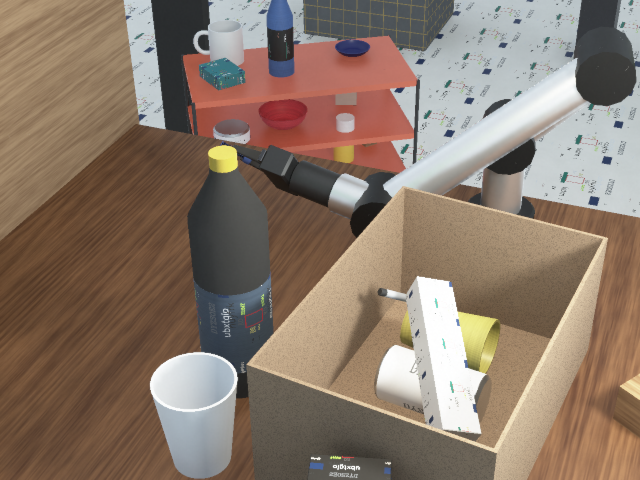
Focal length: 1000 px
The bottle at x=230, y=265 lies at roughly 42.9 inches from the camera.
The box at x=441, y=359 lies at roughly 43.6 inches from the camera.
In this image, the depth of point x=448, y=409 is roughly 41.9 inches.
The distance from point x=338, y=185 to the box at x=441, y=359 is 15.5 inches.
